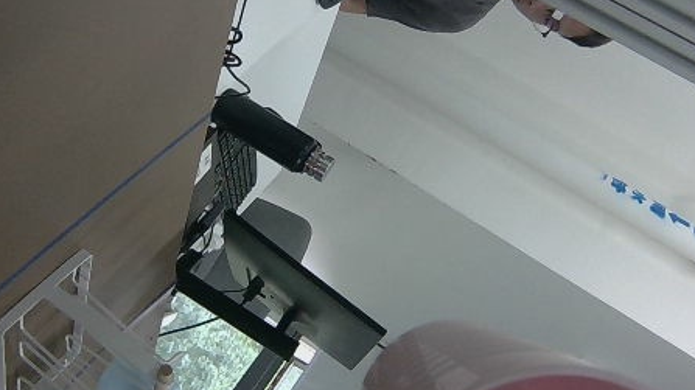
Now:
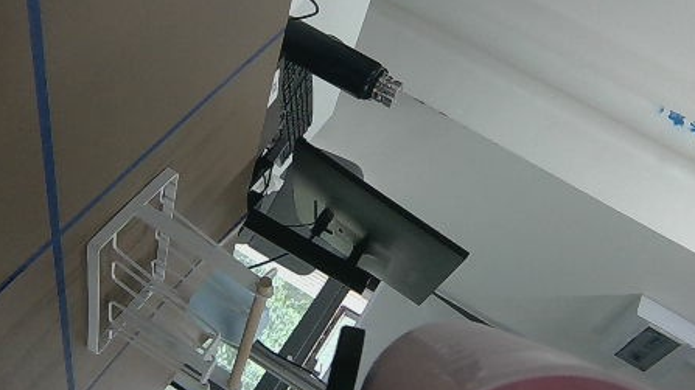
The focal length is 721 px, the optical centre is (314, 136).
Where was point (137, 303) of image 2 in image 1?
[51, 376]
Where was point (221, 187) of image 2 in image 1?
[144, 261]
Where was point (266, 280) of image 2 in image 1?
[167, 367]
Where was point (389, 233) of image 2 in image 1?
[314, 306]
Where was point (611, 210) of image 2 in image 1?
[553, 274]
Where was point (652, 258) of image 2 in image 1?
[592, 323]
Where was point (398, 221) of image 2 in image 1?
[320, 296]
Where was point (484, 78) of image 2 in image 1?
[436, 138]
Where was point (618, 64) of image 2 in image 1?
[566, 129]
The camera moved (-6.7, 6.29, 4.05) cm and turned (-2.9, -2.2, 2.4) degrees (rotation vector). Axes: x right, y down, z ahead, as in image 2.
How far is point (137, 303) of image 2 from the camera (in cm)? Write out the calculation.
Same point in image 1: (51, 376)
Lens distortion: small
Without the rotation = (51, 376) rotated by (2.9, 2.2, -2.4) degrees = (95, 343)
Disparity in x = 95 - 137 = -42 px
Pixels from centre = 95 - 314 = -219 px
Depth = (focal length * move right - pixels from centre * move ahead) / disparity = (721 * (-6.7) - (-219) * 4.05) / (-42) = (-4830.7 - (-886.95)) / (-42) = -3943.75 / (-42) = 93.9 cm
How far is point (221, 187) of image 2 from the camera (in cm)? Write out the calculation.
Same point in image 1: (144, 261)
Lens distortion: small
Without the rotation = (144, 261) rotated by (2.9, 2.2, -2.4) degrees = (179, 229)
Disparity in x = 179 - 221 = -42 px
Pixels from centre = 179 - 314 = -135 px
Depth = (focal length * move right - pixels from centre * move ahead) / disparity = (721 * (-6.7) - (-135) * 4.05) / (-42) = (-4830.7 - (-546.75)) / (-42) = -4283.95 / (-42) = 102.0 cm
